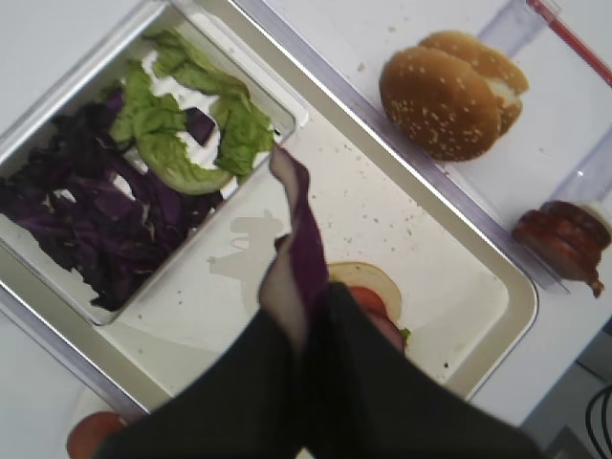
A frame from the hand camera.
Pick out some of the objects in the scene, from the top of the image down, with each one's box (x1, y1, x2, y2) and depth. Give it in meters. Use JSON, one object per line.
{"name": "clear plastic container", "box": [237, 0, 612, 290], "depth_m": 0.384}
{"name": "red plastic stick", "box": [527, 0, 612, 87], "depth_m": 0.386}
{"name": "metal tray", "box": [0, 1, 537, 410], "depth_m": 0.371}
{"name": "clear plastic container", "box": [0, 1, 308, 324], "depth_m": 0.329}
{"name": "green lettuce leaf", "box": [145, 30, 249, 101], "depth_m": 0.348}
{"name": "sesame burger bun", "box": [420, 31, 529, 135], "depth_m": 0.300}
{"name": "sesame burger bun", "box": [380, 46, 501, 162], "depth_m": 0.291}
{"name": "green lettuce leaf", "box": [110, 62, 232, 195], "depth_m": 0.336}
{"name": "shredded purple cabbage", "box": [103, 87, 124, 120], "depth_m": 0.340}
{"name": "green lettuce leaf", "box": [215, 100, 273, 177], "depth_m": 0.341}
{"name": "red tomato", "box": [349, 286, 388, 318], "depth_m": 0.338}
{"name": "red tomato", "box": [67, 412, 125, 459], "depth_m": 0.290}

